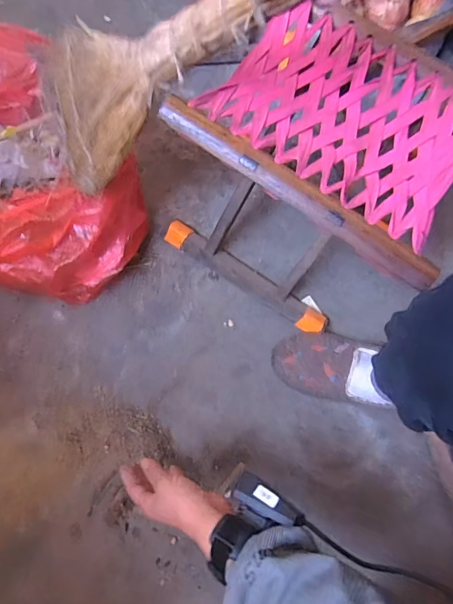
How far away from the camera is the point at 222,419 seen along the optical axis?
654 mm

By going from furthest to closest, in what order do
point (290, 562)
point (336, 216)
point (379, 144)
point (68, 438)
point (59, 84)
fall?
point (68, 438), point (59, 84), point (379, 144), point (336, 216), point (290, 562)

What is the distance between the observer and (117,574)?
0.59 m

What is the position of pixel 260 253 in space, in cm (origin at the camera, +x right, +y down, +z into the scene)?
(5.0, -8.2, 71.6)

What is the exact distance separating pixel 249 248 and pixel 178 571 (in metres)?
0.51

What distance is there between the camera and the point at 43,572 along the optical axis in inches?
22.55

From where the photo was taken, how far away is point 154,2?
82.8cm

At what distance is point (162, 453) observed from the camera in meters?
0.62

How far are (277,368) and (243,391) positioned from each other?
6.5 cm

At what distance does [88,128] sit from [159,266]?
0.861 ft

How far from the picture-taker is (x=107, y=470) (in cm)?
61.4

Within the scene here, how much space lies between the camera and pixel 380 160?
0.45 m

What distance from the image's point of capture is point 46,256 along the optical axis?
1.880 feet

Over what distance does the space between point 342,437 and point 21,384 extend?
509 millimetres

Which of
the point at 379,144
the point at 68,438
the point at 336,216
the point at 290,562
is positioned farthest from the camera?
the point at 68,438

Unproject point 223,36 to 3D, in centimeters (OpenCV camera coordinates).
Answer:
(-0.6, -21.6, 33.8)

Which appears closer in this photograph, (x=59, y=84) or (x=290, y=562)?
(x=290, y=562)

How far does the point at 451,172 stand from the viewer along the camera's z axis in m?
0.45

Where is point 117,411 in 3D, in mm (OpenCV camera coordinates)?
(-176, 172, 635)

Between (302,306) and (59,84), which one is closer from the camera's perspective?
(59,84)

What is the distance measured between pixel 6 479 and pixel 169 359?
30.6 centimetres

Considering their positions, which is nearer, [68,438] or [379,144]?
[379,144]

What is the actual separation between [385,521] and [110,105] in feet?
2.29
